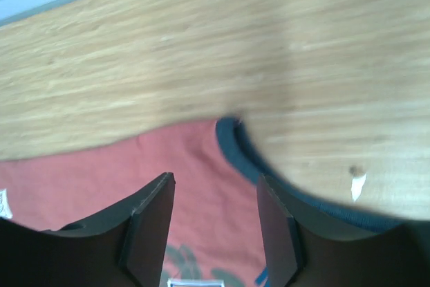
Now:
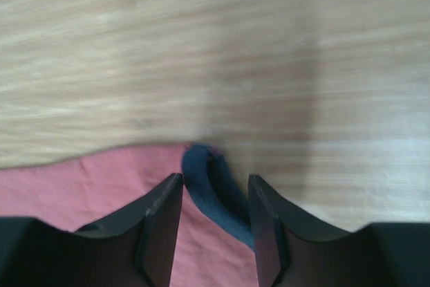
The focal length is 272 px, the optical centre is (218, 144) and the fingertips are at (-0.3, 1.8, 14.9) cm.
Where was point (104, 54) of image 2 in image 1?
[161, 61]
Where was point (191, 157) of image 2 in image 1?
[222, 125]
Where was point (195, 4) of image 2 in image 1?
[226, 27]
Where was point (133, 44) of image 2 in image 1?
[182, 54]
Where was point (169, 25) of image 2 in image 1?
[208, 40]
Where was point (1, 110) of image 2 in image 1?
[76, 106]
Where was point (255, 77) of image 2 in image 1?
[264, 71]
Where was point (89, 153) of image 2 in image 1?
[143, 132]
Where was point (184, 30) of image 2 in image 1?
[218, 44]
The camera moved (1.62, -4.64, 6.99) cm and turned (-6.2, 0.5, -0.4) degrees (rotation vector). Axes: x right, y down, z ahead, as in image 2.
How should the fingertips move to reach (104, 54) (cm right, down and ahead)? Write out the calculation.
Same point in image 1: (161, 61)
Lens distortion: small
Corrected for the turn = (161, 61) rotated by (6.2, -0.5, 0.4) degrees = (157, 27)
Disparity in x = 157 - 104 = 53 px
Pixels from centre = 157 - 218 = -61 px
Depth = (focal length * move right - pixels from centre * move ahead) / disparity = (272 * 1.62 - (-61) * 6.99) / 53 = (440.64 - (-426.39)) / 53 = 867.03 / 53 = 16.4 cm
Right of the camera = (x - centre x) * depth / focal length = (104 - 218) * 16.4 / 272 = -6.9 cm
Down from the camera = (y - centre y) * depth / focal length = (54 - 144) * 16.4 / 272 = -5.4 cm
Offset = (right, down, depth) - fingertips = (-6.9, -5.4, 16.4) - (-0.3, 1.8, 14.9) = (-6.6, -7.2, 1.5) cm
Between the fingers? no
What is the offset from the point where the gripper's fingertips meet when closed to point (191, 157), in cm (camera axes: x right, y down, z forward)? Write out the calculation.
Same point in image 1: (222, 125)
Lens distortion: small
Corrected for the turn = (222, 125) rotated by (6.2, -0.5, 0.4) degrees = (220, 95)
Disparity in y = 95 - 157 = -62 px
Pixels from centre = 95 - 144 = -49 px
Depth = (focal length * move down - pixels from centre * move ahead) / disparity = (272 * (-4.64) - (-49) * 6.99) / (-62) = (-1262.08 - (-342.51)) / (-62) = -919.57 / (-62) = 14.8 cm
Right of the camera = (x - centre x) * depth / focal length = (191 - 218) * 14.8 / 272 = -1.5 cm
Down from the camera = (y - centre y) * depth / focal length = (157 - 144) * 14.8 / 272 = 0.7 cm
Offset = (right, down, depth) - fingertips = (-1.5, 0.7, 14.8) - (-0.3, 1.8, 14.9) = (-1.2, -1.1, -0.1) cm
Between the fingers? maybe
